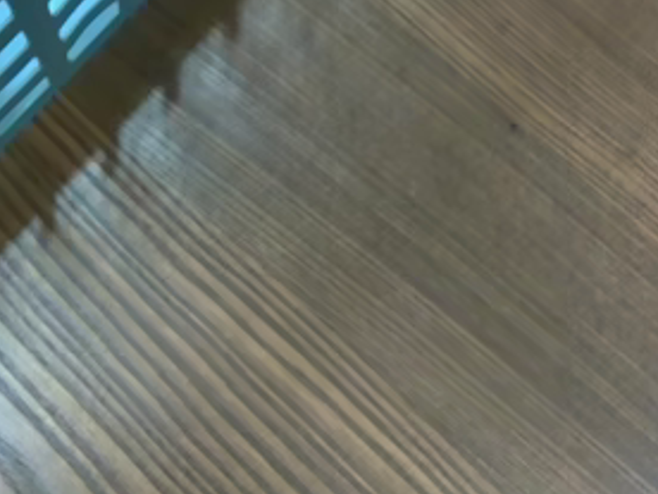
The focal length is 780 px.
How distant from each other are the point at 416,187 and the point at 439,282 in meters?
0.040

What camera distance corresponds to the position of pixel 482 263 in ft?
1.055

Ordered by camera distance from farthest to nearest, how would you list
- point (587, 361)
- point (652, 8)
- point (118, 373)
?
1. point (652, 8)
2. point (587, 361)
3. point (118, 373)

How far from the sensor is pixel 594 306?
325 mm

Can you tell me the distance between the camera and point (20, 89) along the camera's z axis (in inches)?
9.51

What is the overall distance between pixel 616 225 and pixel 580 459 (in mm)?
97

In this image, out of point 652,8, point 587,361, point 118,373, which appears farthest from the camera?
point 652,8

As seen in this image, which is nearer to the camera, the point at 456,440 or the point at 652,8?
the point at 456,440

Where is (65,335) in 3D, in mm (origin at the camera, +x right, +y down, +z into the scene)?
(-104, 35, 296)

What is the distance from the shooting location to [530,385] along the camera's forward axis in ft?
1.040

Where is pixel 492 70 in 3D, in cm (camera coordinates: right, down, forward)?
(6.8, -7.4, 33.4)

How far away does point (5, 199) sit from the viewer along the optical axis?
0.983 ft

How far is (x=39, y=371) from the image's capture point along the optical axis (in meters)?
0.292

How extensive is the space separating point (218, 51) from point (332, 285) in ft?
0.354

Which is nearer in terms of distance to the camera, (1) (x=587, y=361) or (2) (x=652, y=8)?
(1) (x=587, y=361)

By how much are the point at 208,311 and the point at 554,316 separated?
0.140m

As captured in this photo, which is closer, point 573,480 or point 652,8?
point 573,480

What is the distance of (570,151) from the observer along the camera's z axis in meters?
0.333

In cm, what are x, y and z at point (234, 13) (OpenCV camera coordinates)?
(-4.0, -9.8, 32.3)

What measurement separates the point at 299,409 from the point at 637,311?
0.145m

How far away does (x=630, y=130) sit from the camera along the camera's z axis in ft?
1.110

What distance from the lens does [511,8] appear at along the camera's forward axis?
1.112 ft

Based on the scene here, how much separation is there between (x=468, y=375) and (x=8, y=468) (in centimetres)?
18.3
